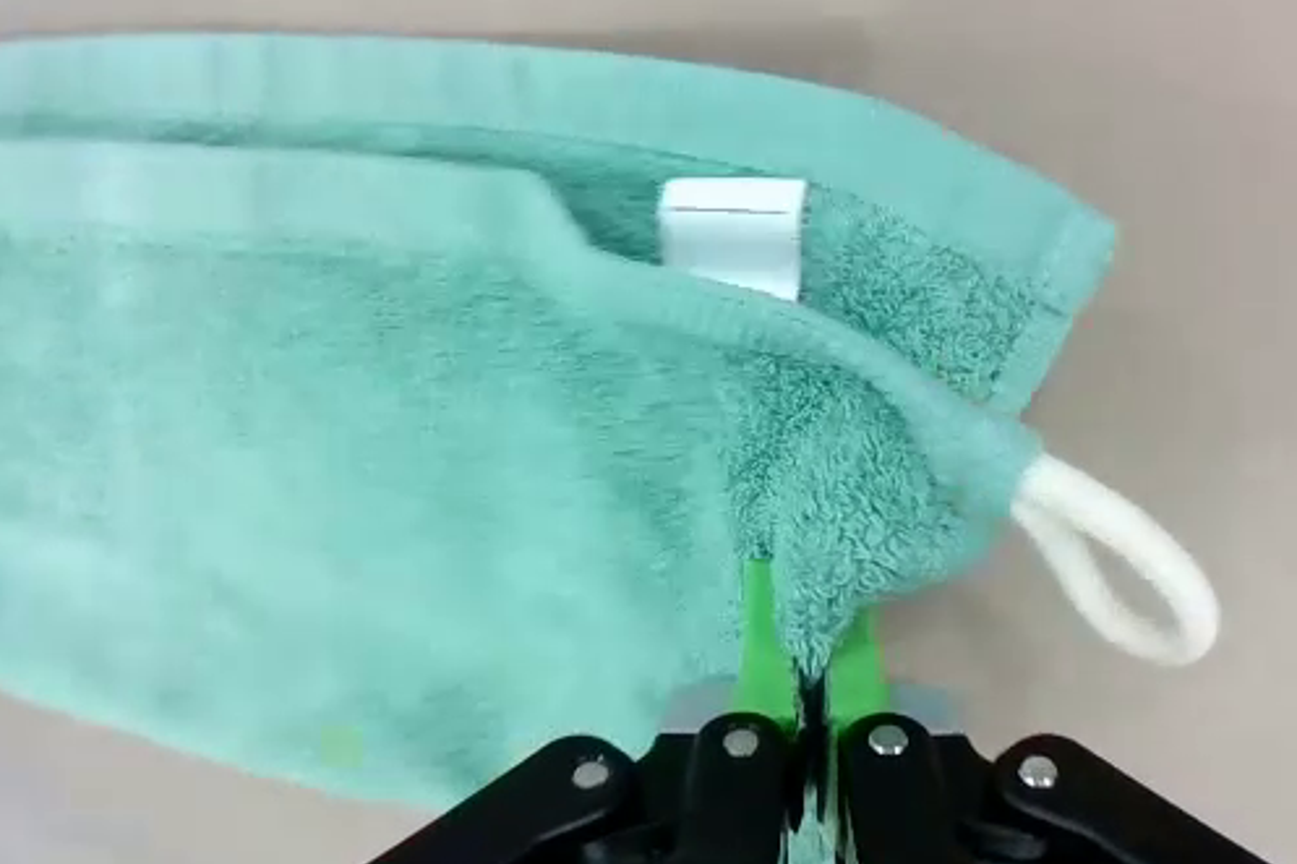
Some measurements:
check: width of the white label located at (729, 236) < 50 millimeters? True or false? true
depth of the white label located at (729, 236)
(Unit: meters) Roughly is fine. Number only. 0.16
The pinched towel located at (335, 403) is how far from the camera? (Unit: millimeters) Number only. 174
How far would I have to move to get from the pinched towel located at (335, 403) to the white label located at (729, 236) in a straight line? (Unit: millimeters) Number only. 87
